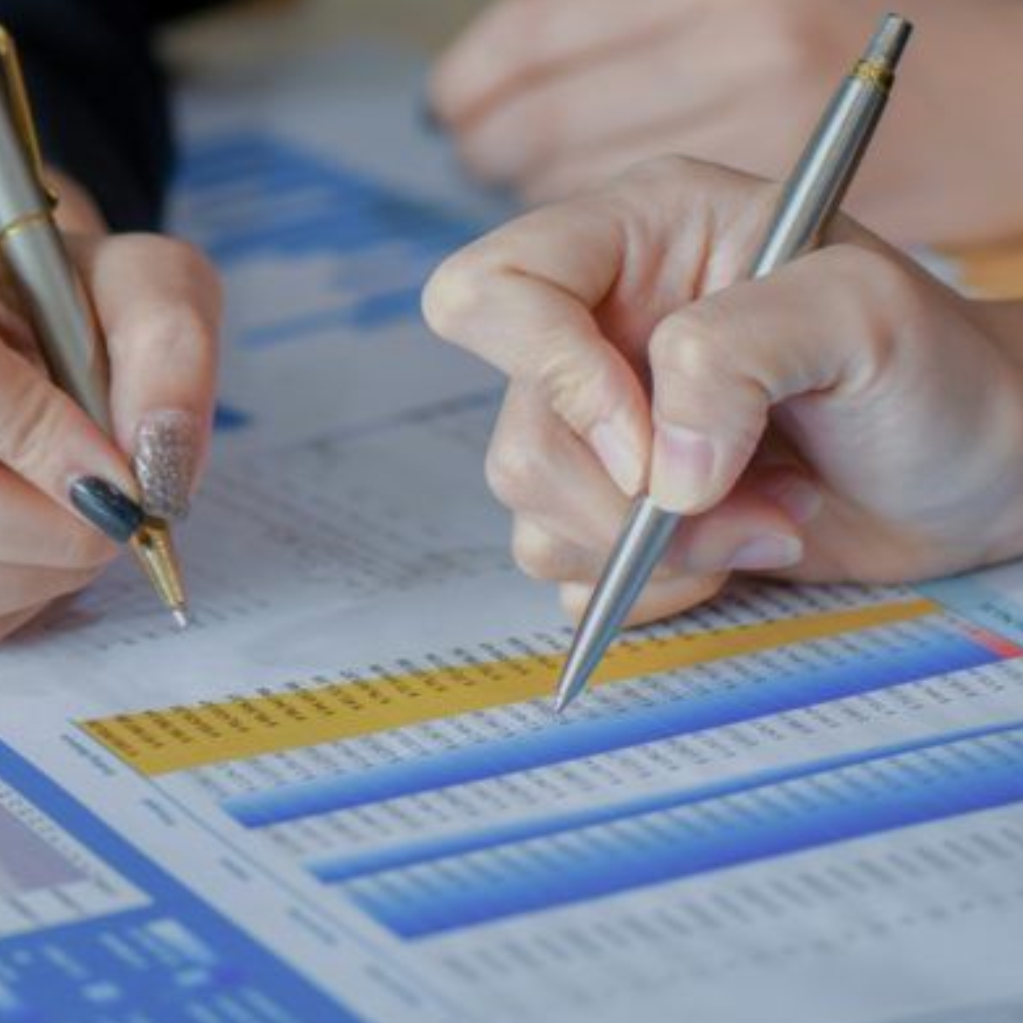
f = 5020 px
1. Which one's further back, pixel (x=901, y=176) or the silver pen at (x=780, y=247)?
My answer is pixel (x=901, y=176).
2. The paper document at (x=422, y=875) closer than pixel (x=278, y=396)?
yes
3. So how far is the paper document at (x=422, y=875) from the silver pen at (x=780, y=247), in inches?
It's about 4.6 inches.
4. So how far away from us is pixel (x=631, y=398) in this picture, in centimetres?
Maybe 72.2 centimetres.
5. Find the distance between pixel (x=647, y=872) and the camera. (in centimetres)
Roughly 67.3 centimetres from the viewpoint.
